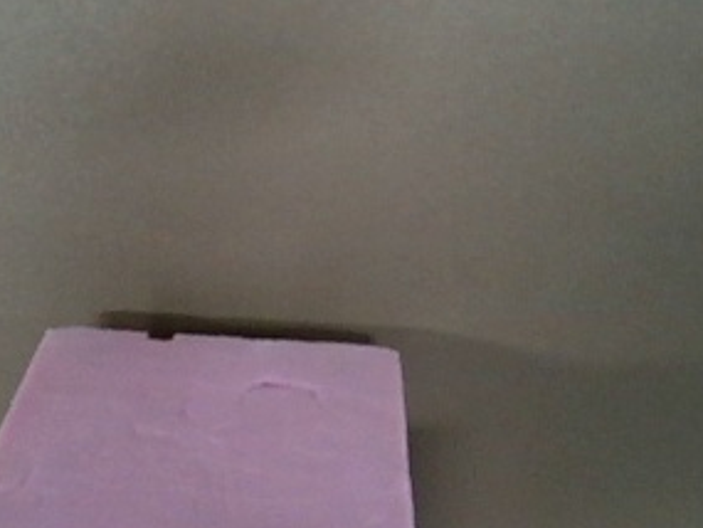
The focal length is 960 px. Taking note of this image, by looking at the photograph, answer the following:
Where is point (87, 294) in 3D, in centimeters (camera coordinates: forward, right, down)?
(16.5, -4.6, 0.5)

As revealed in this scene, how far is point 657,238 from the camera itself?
0.164m

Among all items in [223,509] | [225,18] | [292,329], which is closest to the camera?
[223,509]

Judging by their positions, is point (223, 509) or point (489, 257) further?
point (489, 257)

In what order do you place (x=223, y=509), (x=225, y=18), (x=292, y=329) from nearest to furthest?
(x=223, y=509) → (x=225, y=18) → (x=292, y=329)

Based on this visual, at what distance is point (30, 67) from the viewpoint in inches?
5.80

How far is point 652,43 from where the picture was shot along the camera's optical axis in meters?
0.150

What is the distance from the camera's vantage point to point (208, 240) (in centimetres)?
16.1

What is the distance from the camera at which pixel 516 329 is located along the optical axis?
17.1 centimetres

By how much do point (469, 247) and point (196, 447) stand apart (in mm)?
59

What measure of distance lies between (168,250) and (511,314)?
0.197 feet

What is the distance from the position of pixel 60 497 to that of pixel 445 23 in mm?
89

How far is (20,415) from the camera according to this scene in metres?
0.136

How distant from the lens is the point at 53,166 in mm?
155

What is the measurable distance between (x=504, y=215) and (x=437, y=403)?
0.123ft

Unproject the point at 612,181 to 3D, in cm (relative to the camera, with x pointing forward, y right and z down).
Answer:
(16.0, 4.2, -1.4)

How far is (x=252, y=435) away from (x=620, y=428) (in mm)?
76

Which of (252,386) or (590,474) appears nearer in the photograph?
(252,386)

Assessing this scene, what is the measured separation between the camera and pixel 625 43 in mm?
150

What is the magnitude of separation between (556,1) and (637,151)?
1.12 inches

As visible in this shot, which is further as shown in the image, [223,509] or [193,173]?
[193,173]

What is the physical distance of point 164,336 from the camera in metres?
0.169

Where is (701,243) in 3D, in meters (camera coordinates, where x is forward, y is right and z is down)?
(0.165, 0.058, -0.004)
